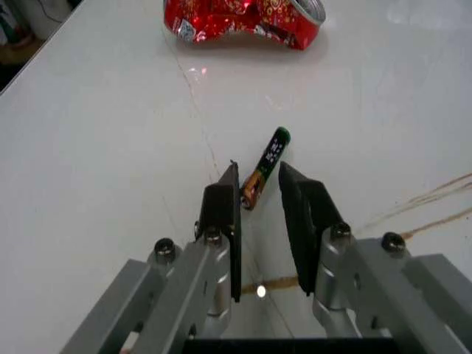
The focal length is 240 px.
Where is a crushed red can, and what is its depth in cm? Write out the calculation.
Position in the image: (243, 21)
Edges: (165, 25), (321, 25)
Size in pixels = 321 − 165 = 156 px
Physical size ≈ 12.4 cm
Distance from the camera = focal length × physical size ÷ size in pixels = 240 × 12.4 ÷ 156 = 19.1 cm
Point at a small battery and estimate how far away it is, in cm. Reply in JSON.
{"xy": [264, 167], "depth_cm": 12.7}
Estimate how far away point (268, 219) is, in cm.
11.9
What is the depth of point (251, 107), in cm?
15.9
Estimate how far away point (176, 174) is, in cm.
13.8
